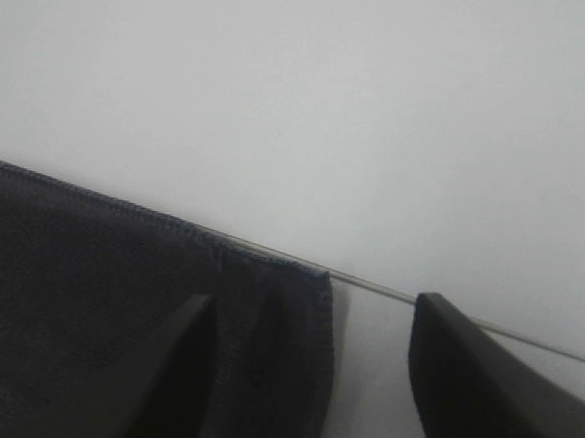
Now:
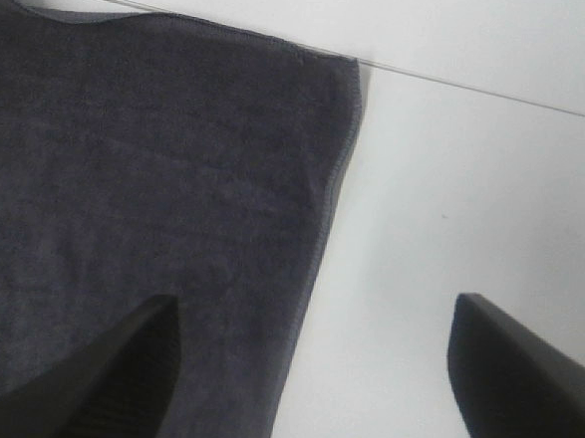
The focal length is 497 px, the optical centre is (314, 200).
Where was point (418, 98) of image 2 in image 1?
hidden
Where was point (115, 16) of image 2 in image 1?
out of view
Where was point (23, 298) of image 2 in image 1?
out of view
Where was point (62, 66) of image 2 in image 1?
out of view
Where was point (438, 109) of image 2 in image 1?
hidden
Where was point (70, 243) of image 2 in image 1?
out of view
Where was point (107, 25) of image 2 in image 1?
out of view
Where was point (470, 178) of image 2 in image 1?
out of view
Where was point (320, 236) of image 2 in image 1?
out of view
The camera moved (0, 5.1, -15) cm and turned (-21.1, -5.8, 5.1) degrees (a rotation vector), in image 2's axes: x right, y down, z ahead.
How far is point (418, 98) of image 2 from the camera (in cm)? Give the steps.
In image 1: hidden, so can't triangulate
Depth ≈ 34.7 cm
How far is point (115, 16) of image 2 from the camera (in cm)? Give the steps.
In image 1: out of view, so can't triangulate
Depth ≈ 36.2 cm
